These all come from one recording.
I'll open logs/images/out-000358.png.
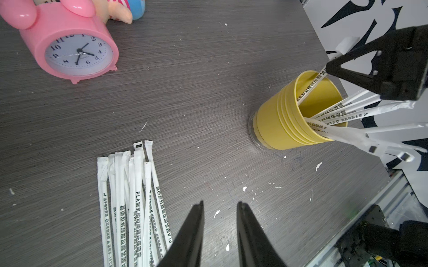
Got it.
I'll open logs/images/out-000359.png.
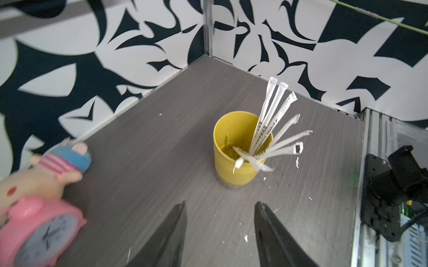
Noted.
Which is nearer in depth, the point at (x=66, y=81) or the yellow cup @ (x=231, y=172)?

The yellow cup @ (x=231, y=172).

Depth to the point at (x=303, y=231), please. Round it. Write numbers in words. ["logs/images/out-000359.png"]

Thirty-three centimetres.

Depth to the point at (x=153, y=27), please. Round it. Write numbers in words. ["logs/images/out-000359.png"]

Fifty-two centimetres.

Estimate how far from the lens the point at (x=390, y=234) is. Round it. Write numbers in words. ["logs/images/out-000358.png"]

Thirty-four centimetres.

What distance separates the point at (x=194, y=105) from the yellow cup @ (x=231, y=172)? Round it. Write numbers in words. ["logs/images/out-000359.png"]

Thirty-two centimetres.

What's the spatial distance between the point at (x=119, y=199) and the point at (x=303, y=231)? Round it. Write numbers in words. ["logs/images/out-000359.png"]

Forty-three centimetres.

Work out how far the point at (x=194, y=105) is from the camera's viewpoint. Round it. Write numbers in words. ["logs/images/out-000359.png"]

Fifty-five centimetres.

